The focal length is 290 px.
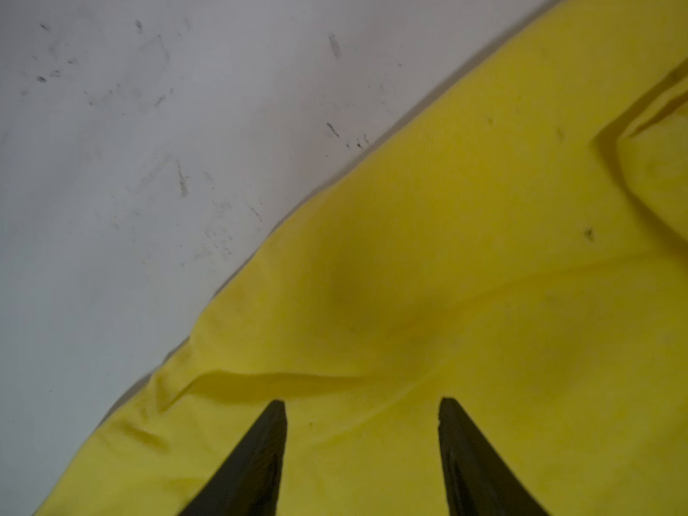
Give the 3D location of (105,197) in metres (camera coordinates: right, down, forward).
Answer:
(-0.167, -0.040, 0.209)

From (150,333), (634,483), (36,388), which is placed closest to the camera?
(634,483)

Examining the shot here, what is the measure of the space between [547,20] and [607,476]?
0.173 metres

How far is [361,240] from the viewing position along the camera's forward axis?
14.8 cm

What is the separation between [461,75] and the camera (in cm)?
14.1

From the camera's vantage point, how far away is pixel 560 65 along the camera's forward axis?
10.9 cm

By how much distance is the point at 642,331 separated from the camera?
108 millimetres

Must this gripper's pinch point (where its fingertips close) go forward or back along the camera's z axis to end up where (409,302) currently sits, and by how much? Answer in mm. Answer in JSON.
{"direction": "forward", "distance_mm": 47}

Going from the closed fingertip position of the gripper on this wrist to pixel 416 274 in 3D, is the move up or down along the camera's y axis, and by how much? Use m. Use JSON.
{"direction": "up", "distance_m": 0.042}

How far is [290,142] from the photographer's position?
169mm

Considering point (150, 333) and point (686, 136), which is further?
point (150, 333)

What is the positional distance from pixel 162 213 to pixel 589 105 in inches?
9.11

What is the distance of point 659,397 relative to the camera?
105 millimetres

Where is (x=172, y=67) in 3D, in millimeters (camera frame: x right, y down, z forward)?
(-116, -120, 199)

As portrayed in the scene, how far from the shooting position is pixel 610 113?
4.12 inches

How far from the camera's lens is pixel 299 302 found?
15.4 cm

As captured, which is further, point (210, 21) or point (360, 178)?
point (210, 21)

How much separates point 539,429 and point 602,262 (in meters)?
0.071

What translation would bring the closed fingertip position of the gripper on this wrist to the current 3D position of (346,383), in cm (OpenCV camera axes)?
(-0.3, 1.2, 5.5)

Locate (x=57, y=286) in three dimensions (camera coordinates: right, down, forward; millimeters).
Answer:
(-206, 19, 218)

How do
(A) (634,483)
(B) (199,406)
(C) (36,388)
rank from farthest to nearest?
(C) (36,388) → (B) (199,406) → (A) (634,483)

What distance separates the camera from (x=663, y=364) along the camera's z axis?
105mm

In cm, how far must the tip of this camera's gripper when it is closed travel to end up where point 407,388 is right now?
5.5

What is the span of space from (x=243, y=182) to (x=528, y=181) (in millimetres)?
151

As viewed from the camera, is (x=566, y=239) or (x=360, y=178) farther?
(x=360, y=178)

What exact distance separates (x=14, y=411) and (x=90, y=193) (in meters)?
0.160

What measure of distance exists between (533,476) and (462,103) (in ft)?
0.512
